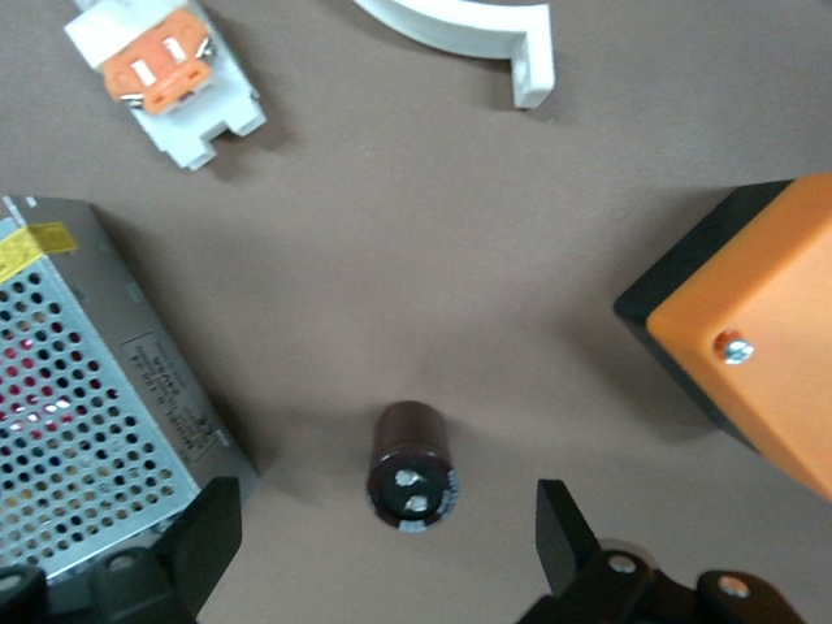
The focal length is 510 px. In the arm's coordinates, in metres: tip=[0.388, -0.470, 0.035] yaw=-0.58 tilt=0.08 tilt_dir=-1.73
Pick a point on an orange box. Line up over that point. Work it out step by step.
Orange box: pixel (749, 337)
Going straight down, the gripper lands at: (388, 508)
Error right in the image ≈ 0.102 m
Error up in the image ≈ 0.058 m
Image right, in the arm's axes = (cos(yaw), sin(yaw)) = (cos(-0.58), sin(-0.58)) = (0.836, -0.548)
Image up, in the arm's axes = (-sin(yaw), cos(yaw)) = (0.548, 0.836)
Move = error right × image right + error up × image up = 0.102 × (0.836, -0.548) + 0.058 × (0.548, 0.836) = (0.117, -0.007) m
Target = tip + move = (0.388, -0.470) + (0.117, -0.007) = (0.505, -0.477) m
Distance to move = √(0.117² + (-0.007)²) = 0.117 m
Lined up already (within 0.02 m)? 0.117 ≥ 0.02, so no
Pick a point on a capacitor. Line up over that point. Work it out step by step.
Capacitor: pixel (415, 466)
Going straight down, the gripper lands at: (388, 508)
Error right in the image ≈ 0.010 m
Error up in the image ≈ 0.015 m
Image right, in the arm's axes = (cos(yaw), sin(yaw)) = (cos(-0.58), sin(-0.58)) = (0.836, -0.548)
Image up, in the arm's axes = (-sin(yaw), cos(yaw)) = (0.548, 0.836)
Move = error right × image right + error up × image up = 0.010 × (0.836, -0.548) + 0.015 × (0.548, 0.836) = (0.017, 0.007) m
Target = tip + move = (0.388, -0.470) + (0.017, 0.007) = (0.405, -0.463) m
Distance to move = √(0.017² + 0.007²) = 0.018 m
Lined up already (within 0.02 m)? 0.018 < 0.02, so yes
